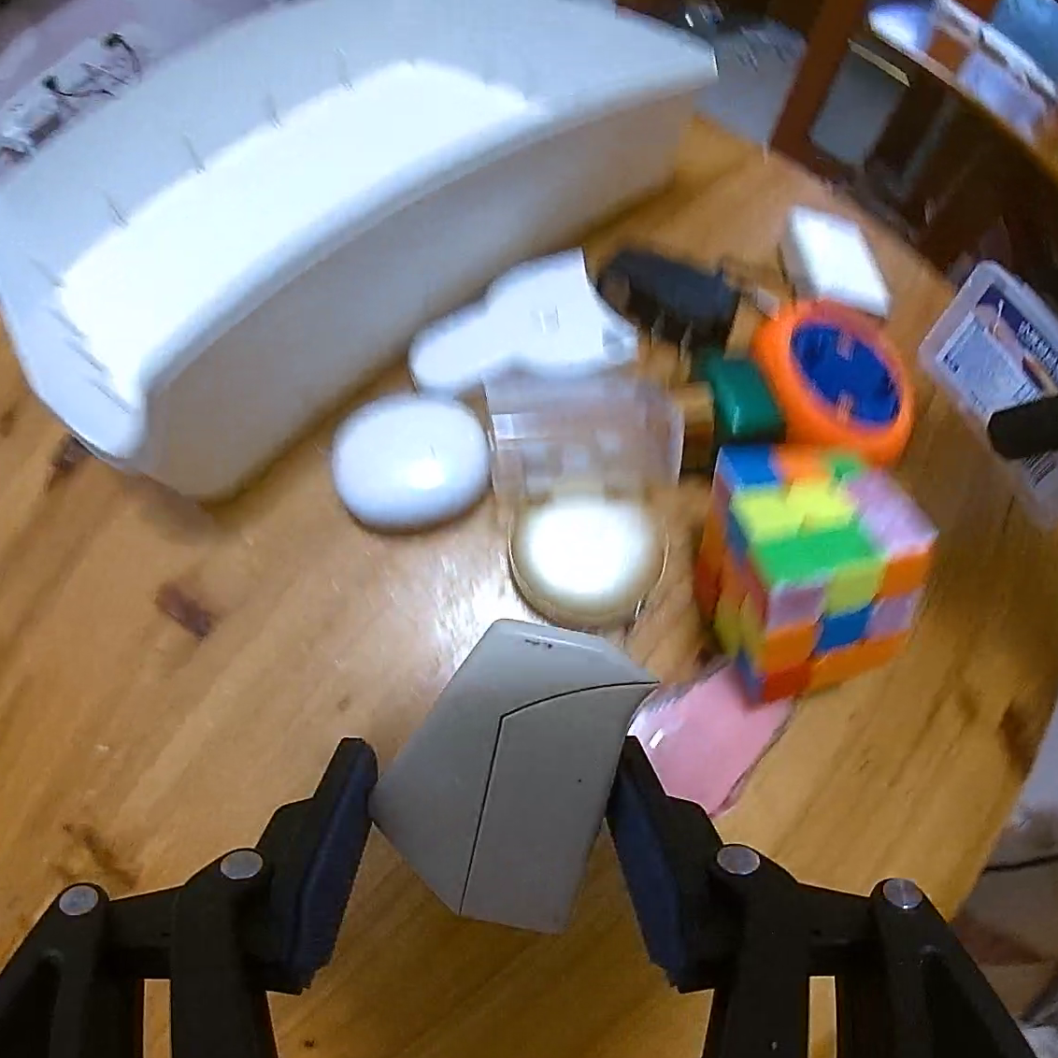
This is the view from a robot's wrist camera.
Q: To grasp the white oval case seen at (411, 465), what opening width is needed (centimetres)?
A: Something like 5.4 centimetres.
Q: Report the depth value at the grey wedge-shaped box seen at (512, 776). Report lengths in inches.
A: The depth is 4.1 inches.
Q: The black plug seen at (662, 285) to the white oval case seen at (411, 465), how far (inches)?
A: ~4.9 inches
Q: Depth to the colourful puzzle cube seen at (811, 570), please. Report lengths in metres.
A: Around 0.139 metres.
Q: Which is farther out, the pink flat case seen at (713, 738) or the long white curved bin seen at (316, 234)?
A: My answer is the pink flat case.
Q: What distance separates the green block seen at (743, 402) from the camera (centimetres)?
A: About 17.1 centimetres from the camera.
